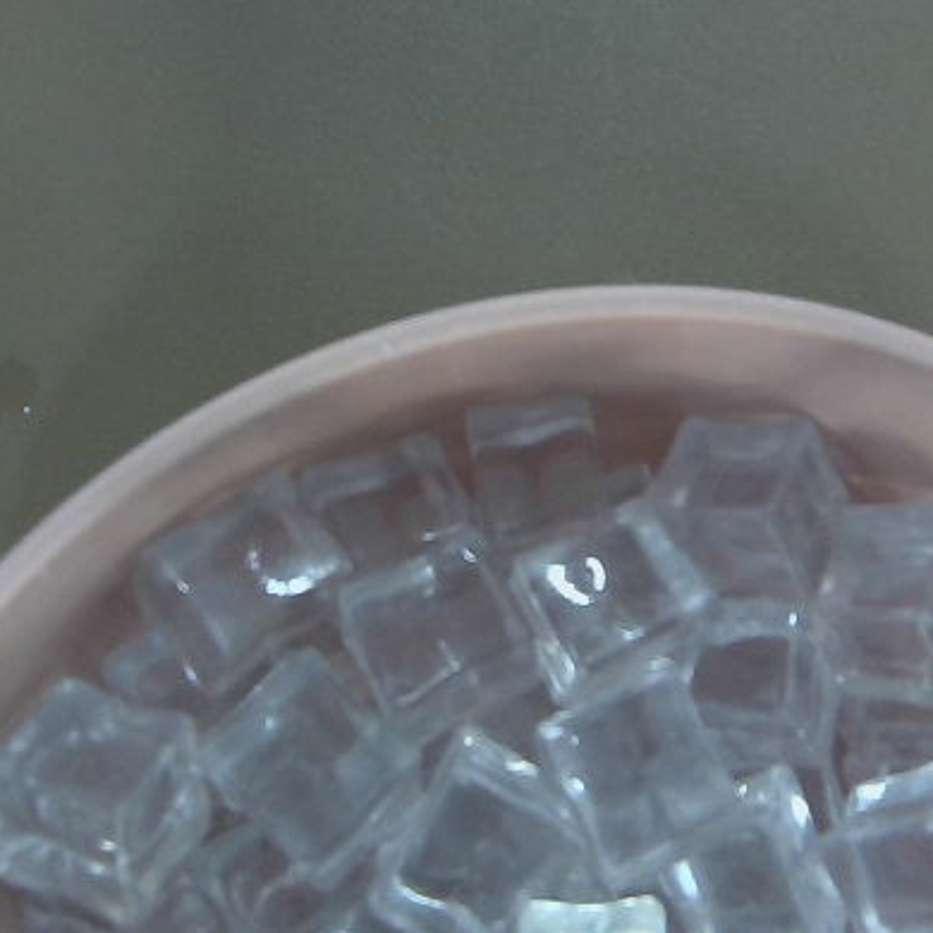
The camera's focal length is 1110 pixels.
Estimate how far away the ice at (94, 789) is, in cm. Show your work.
Actual span ≈ 2.9 cm
Edges: (57, 902), (123, 705)
Span in the image = √((123 - 57)² + (902 - 705)²) = 208 px
Depth = focal length · actual span / span in the image = 1110 · 2.9 / 208 = 15.5 cm
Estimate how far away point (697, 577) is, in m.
0.172
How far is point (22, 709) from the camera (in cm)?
15.5
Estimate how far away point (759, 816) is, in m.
0.172
